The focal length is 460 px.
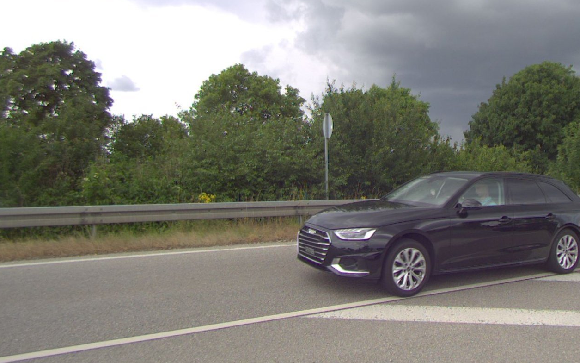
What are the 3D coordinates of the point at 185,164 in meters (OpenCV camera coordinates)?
(-2.41, -0.40, 11.12)

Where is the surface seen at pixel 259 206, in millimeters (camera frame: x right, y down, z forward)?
(-611, 499, 9764)

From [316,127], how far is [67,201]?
6.08 m

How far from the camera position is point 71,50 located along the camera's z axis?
29952 millimetres

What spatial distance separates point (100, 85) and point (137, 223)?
22588mm

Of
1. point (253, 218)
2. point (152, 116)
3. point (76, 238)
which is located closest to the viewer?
point (76, 238)

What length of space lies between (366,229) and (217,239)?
3644mm

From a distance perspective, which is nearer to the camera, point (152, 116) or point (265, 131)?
point (265, 131)

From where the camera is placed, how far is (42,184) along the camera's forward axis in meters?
10.3

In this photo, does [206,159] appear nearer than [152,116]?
Yes

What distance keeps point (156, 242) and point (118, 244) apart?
1.96 ft

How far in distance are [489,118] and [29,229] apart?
32033mm

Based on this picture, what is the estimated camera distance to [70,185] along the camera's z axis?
1156cm

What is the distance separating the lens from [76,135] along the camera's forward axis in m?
11.3

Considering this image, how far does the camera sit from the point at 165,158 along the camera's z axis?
1173cm

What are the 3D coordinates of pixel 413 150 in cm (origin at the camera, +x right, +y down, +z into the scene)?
(370, -89, 1321)

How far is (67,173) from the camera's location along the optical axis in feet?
36.1

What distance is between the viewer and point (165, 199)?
10399 mm

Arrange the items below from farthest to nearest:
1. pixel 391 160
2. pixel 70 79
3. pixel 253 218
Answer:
1. pixel 70 79
2. pixel 391 160
3. pixel 253 218

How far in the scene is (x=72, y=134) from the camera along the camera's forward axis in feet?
36.3

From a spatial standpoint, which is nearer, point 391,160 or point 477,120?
point 391,160

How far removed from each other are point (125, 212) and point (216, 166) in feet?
10.1

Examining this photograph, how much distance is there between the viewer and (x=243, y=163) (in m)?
11.5
